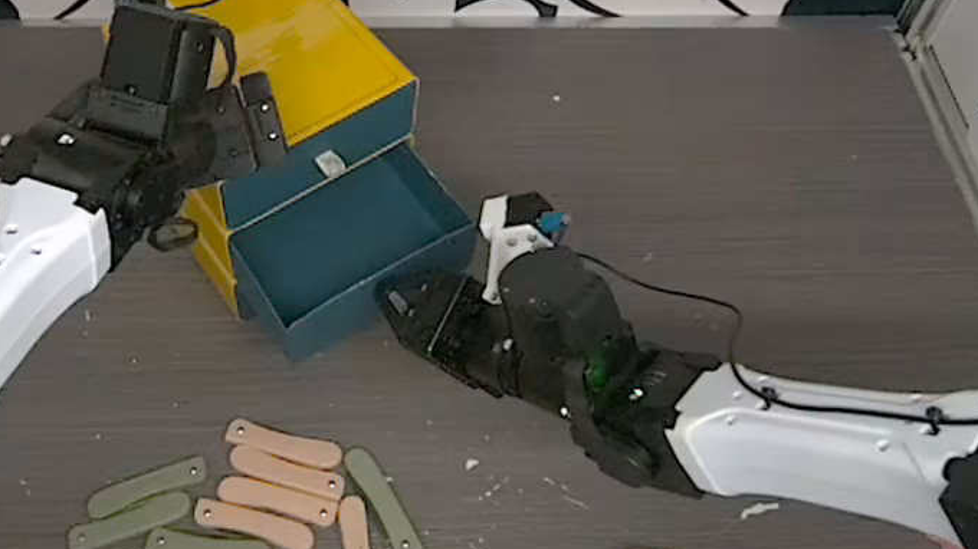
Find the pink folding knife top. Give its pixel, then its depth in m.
(278, 439), 0.913 m
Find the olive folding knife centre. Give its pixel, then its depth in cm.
(199, 548), 86.4 cm
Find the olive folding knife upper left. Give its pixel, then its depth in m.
(117, 493), 0.885 m
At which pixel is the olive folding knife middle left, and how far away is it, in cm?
(170, 509), 87.7 cm
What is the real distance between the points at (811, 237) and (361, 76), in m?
0.497
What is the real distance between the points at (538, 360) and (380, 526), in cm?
26.3
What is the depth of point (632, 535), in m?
0.880
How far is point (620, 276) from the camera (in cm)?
82.5
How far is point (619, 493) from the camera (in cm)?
89.7
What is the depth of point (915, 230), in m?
1.067
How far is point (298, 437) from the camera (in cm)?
91.5
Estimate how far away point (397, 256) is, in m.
0.864
